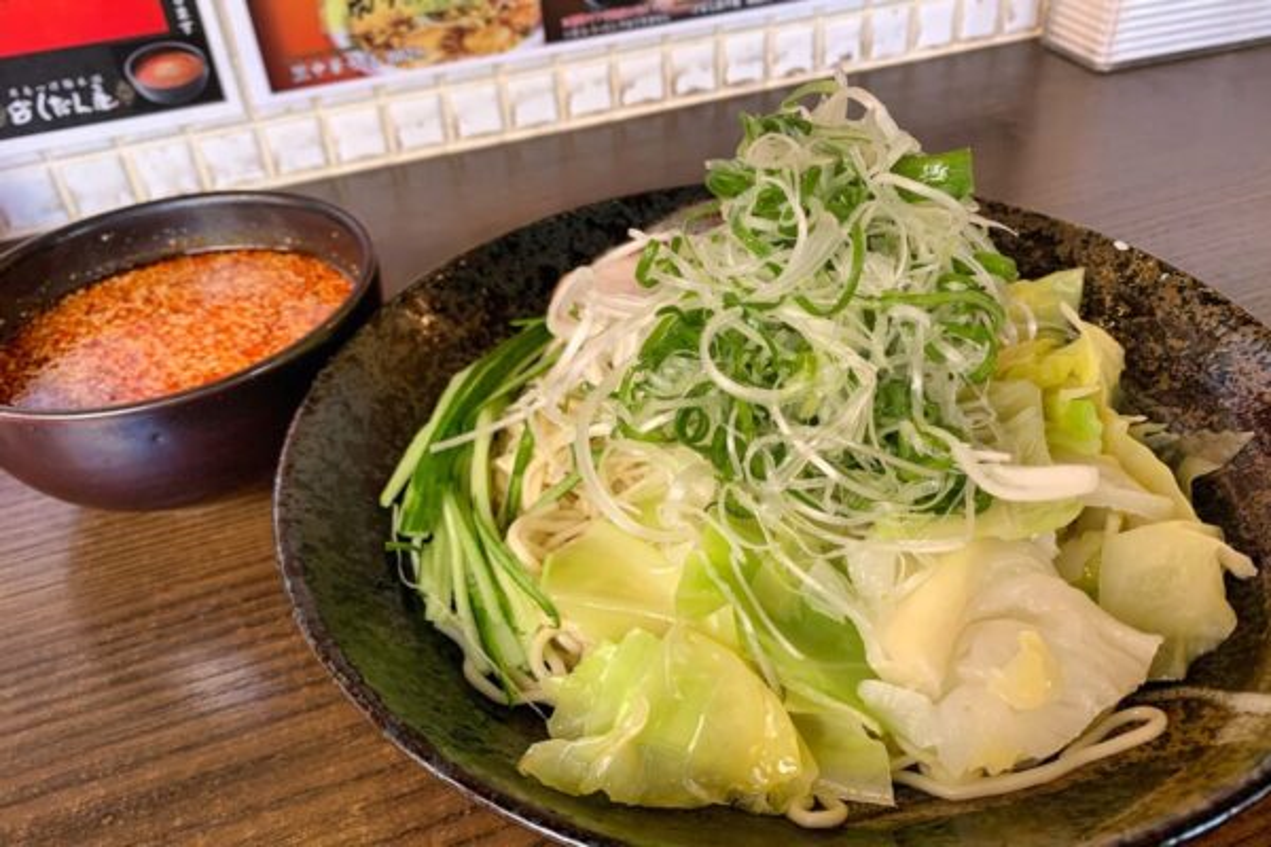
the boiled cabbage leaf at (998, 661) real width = 6 centimeters
